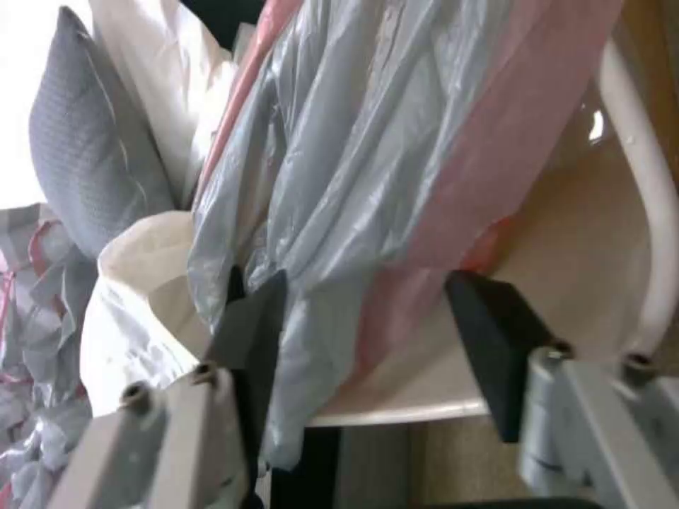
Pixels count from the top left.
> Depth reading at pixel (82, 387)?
approximately 0.666 m
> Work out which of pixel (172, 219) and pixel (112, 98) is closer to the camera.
pixel (172, 219)
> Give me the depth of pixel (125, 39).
approximately 0.621 m
